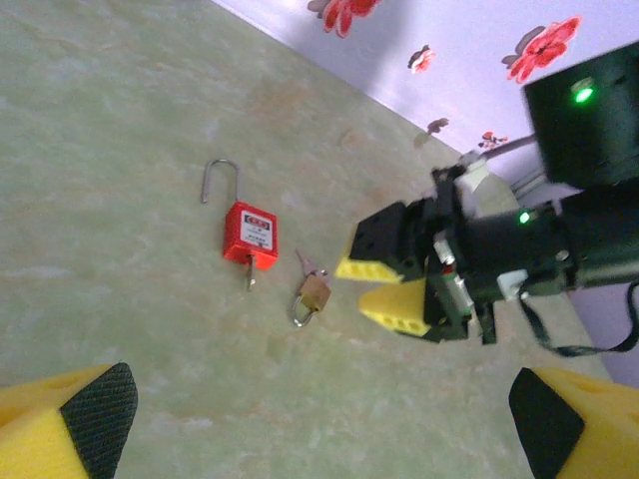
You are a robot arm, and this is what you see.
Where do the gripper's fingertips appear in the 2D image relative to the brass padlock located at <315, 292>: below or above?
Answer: below
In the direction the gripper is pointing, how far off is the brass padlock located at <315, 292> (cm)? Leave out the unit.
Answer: 20.5
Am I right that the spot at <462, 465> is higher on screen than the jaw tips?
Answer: no
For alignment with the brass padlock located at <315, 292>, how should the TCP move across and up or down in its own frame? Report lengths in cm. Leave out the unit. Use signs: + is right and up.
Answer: -0.9, -13.3
